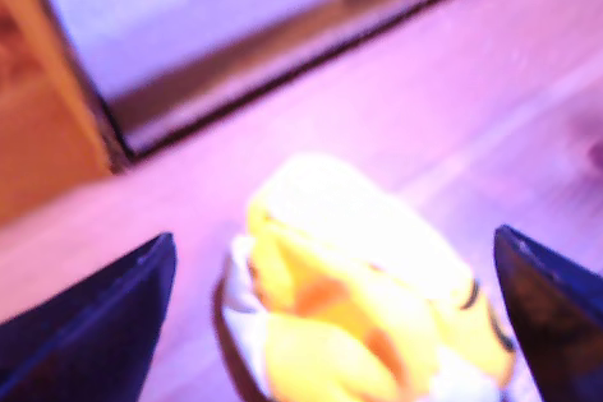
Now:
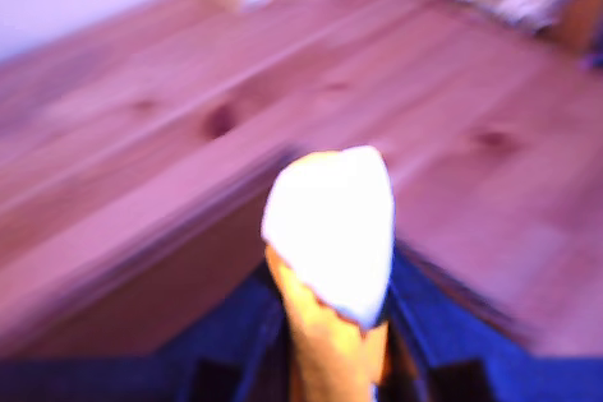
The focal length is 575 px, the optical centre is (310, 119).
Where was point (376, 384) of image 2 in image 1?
moved
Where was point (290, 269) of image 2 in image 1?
moved
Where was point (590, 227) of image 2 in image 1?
out of view
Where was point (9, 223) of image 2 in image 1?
out of view
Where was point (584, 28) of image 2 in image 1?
out of view
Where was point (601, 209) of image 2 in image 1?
out of view
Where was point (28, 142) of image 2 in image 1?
out of view
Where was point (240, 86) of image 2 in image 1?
out of view
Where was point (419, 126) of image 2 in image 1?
out of view
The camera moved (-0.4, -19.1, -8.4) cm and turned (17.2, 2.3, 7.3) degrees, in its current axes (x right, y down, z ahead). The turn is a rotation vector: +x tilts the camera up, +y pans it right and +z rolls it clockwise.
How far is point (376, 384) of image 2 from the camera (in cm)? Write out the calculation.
Match in image 1: it moved, so can't triangulate
Depth by eye ≈ 9.6 cm
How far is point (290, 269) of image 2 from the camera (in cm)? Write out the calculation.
Match in image 1: it moved, so can't triangulate
Depth by eye ≈ 8.9 cm
